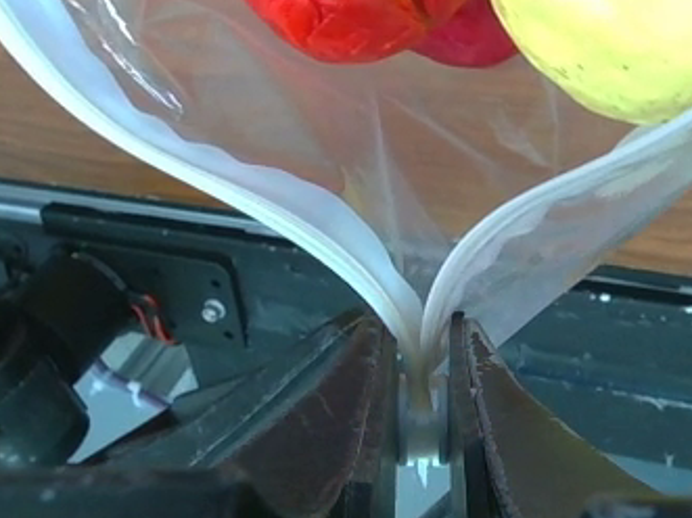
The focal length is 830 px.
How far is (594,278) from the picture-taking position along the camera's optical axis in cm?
39.7

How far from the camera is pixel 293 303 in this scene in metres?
0.485

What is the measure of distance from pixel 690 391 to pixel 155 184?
31.0 centimetres

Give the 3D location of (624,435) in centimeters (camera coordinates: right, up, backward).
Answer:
(15.3, -9.8, -44.2)

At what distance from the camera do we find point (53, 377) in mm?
446

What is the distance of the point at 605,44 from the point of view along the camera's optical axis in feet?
0.604

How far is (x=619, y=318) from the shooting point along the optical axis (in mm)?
401

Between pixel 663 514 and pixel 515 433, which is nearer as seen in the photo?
pixel 663 514

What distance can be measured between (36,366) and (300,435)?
0.381 m

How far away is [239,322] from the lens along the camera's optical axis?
50.3 centimetres

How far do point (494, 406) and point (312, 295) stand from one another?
37.6 cm

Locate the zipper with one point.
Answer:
[199,178]

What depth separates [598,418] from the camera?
44.2 cm

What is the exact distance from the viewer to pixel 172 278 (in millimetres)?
502

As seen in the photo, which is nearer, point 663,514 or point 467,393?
point 663,514

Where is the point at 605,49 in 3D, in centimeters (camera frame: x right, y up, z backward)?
(6.0, 4.9, -18.5)

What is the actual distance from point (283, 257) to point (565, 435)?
1.243ft

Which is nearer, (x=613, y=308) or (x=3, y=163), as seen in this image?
(x=613, y=308)
